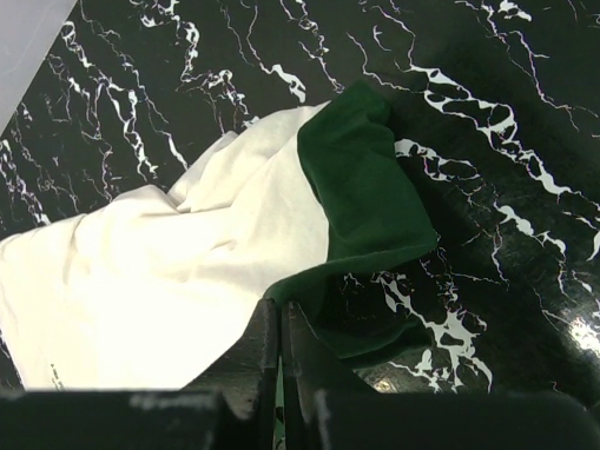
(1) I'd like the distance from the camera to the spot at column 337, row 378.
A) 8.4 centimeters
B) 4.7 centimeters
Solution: A)
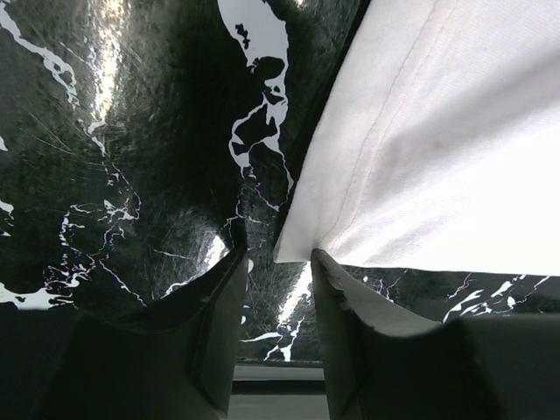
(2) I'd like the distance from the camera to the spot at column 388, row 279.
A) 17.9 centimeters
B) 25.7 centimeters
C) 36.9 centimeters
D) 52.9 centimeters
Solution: A)
